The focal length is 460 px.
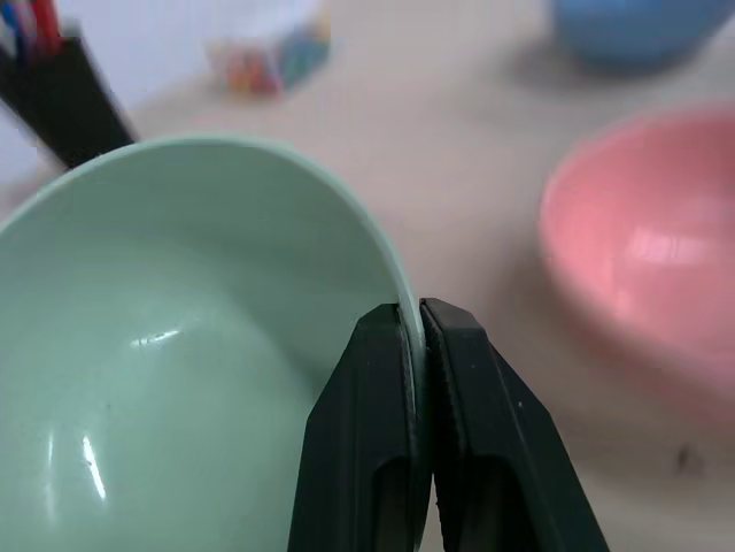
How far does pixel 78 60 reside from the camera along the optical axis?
0.34 m

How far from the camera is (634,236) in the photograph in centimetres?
20.4

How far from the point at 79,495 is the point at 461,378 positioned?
127mm

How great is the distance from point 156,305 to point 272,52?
0.37 metres

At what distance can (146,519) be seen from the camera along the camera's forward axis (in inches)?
5.09

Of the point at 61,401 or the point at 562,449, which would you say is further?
the point at 61,401

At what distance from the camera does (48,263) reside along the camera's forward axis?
0.420 feet

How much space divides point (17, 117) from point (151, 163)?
1.058 feet

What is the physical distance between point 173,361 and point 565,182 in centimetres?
16.3

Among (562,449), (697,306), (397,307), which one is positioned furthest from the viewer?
(697,306)

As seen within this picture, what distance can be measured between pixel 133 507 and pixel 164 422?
0.03 meters

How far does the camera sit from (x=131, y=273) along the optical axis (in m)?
0.14

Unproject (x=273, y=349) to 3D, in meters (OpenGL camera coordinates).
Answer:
(-0.028, -0.022, -0.136)

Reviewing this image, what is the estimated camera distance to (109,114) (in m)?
0.37

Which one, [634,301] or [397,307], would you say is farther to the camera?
[634,301]

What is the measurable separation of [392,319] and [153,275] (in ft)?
0.31

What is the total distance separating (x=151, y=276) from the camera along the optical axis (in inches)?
5.56

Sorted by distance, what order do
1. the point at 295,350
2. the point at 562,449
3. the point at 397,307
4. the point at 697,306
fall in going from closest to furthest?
1. the point at 562,449
2. the point at 397,307
3. the point at 295,350
4. the point at 697,306

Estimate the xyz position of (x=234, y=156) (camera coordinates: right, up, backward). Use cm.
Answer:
(-3.2, 2.9, -10.9)

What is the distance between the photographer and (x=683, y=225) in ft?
0.67

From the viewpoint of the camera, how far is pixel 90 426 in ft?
0.45

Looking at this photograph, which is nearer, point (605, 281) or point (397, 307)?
point (397, 307)

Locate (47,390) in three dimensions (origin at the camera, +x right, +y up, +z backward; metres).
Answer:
(-0.097, -0.034, -0.135)
